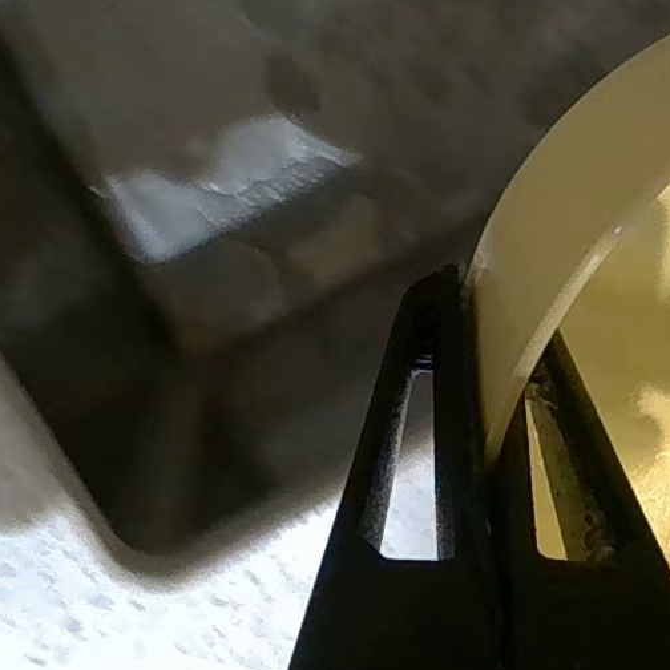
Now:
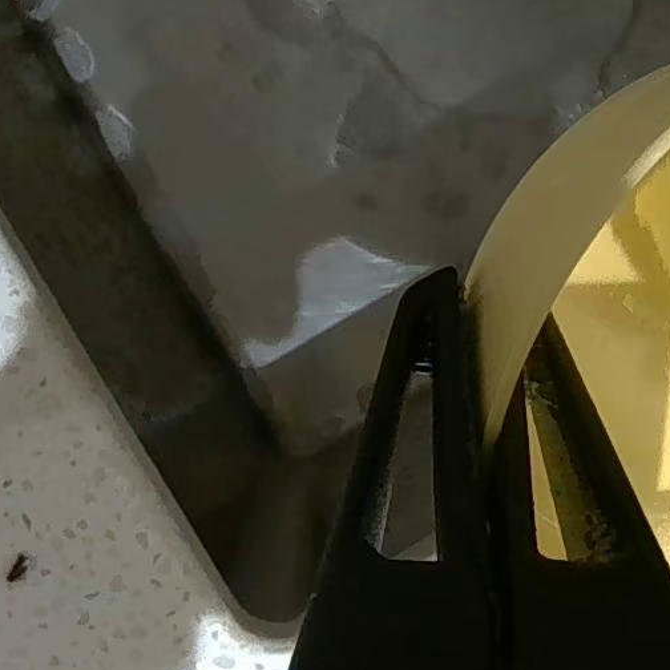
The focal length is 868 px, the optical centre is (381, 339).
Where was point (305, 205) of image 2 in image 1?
[208, 87]
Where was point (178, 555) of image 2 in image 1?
[50, 492]
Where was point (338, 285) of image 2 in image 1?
[241, 177]
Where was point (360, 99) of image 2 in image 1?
out of view
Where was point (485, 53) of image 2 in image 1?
out of view
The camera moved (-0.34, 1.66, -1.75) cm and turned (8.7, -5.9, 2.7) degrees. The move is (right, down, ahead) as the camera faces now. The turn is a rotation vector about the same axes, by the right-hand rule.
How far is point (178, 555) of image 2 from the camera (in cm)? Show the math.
Match in image 1: (50, 492)
Lens distortion: small
Corrected for the turn = (50, 492) rotated by (-8.7, 5.9, -2.7) degrees = (149, 639)
Shift in y = 639 - 555 = 84 px
Pixels from centre = 639 - 339 = 300 px
Depth = (focal length * move down - pixels from centre * move ahead) / shift = (868 * 1.66 - 300 * (-1.75)) / 84 = (1440.88 - (-525)) / 84 = 1965.88 / 84 = 23.4 cm
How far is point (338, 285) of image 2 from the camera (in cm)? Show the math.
Match in image 1: (241, 177)
Lens distortion: small
Corrected for the turn = (241, 177) rotated by (-8.7, 5.9, -2.7) degrees = (329, 316)
Shift in y = 316 - 285 = 31 px
Pixels from centre = 316 - 339 = -23 px
Depth = (focal length * move down - pixels from centre * move ahead) / shift = (868 * 1.66 - (-23) * (-1.75)) / 31 = (1440.88 - 40.25) / 31 = 1400.63 / 31 = 45.2 cm
